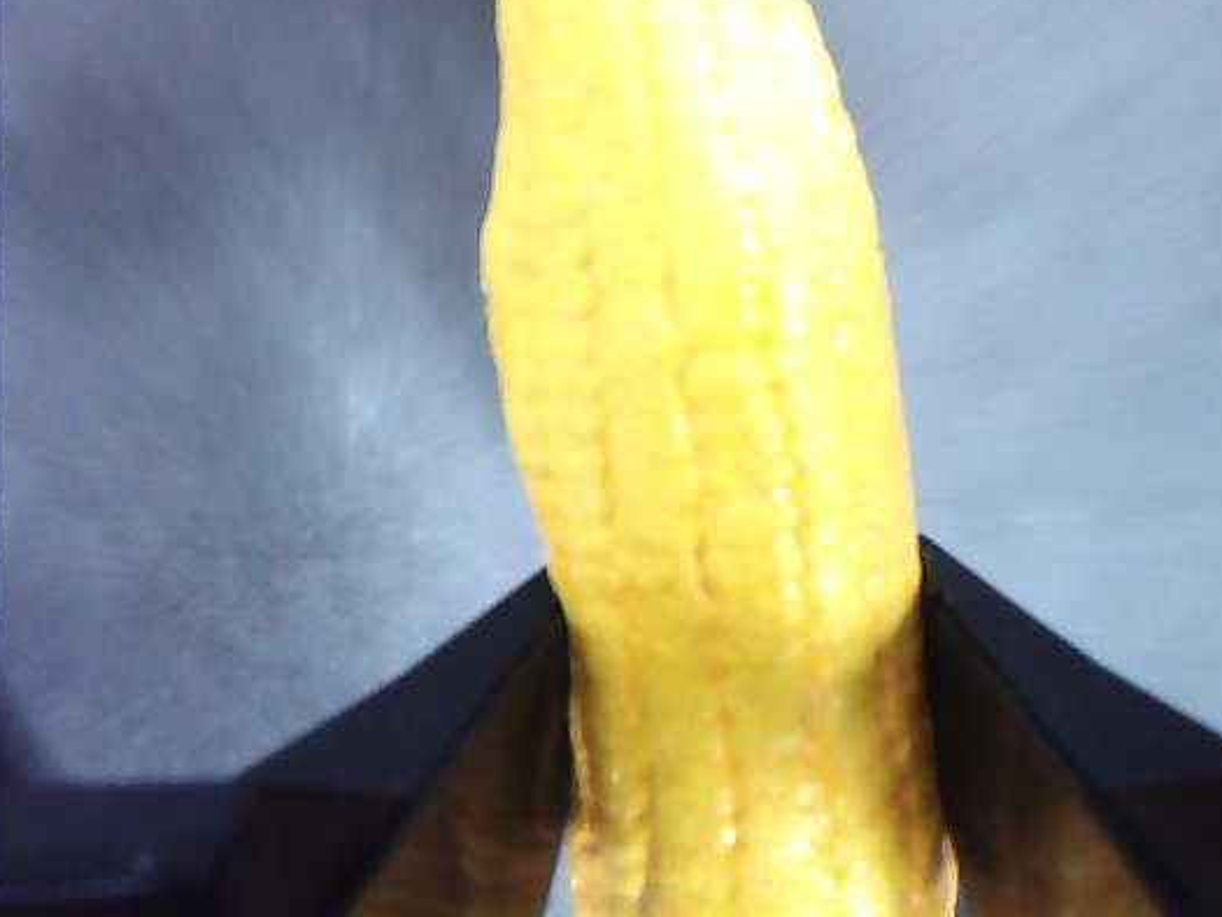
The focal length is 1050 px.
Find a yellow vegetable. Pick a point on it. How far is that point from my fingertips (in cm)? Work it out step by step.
Where the fingertips would meet: pixel (752, 573), depth ≈ 13.3 cm
Yellow vegetable: pixel (685, 271), depth ≈ 10.2 cm
Ahead = object depth − fingertip depth = 10.2 − 13.3 = -3.1 cm
Right of the fingertips ≈ -0.6 cm
Down from the fingertips ≈ -3.5 cm
Total distance = √(ahead² + right² + down²) = √((-3.1)² + (-0.6)² + (-3.5)²) = 4.7 cm
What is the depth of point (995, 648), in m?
0.108
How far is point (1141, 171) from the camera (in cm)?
21.3
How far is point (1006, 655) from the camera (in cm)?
10.7
